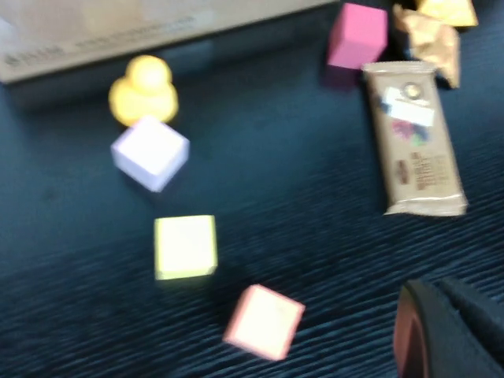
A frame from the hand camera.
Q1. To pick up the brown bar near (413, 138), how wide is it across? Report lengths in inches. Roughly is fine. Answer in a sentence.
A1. The breadth of the brown bar near (413, 138) is about 2 in.

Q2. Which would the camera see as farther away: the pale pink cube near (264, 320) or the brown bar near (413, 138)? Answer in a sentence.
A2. Looking at the pale pink cube near (264, 320) and the brown bar near (413, 138), the one further back is the brown bar.

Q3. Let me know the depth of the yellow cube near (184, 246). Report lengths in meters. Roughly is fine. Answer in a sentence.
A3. The z-distance from the camera to the yellow cube near (184, 246) is 0.32 m.

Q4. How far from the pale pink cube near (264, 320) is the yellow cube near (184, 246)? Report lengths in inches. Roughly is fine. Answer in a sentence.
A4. Between the yellow cube near (184, 246) and the pale pink cube near (264, 320), the distance is 3 in.

